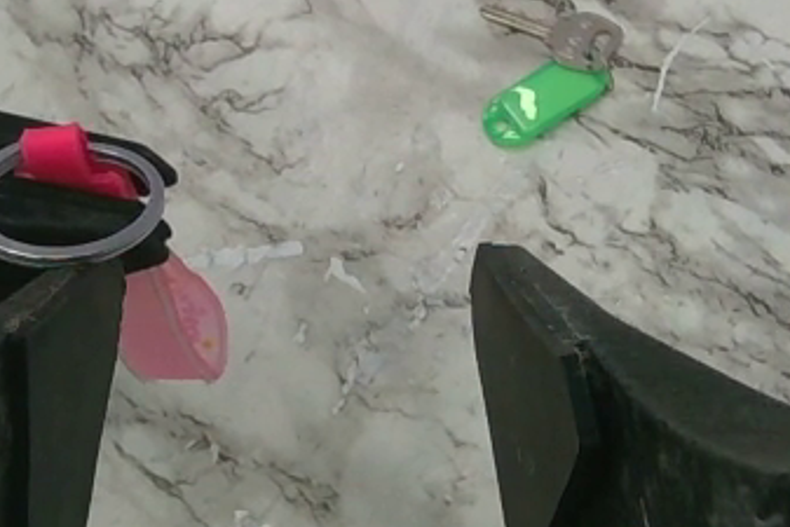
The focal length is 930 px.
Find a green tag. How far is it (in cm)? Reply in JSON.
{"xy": [554, 92], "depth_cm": 33.0}
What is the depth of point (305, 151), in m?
0.35
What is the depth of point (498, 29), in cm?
35.0
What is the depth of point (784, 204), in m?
0.30
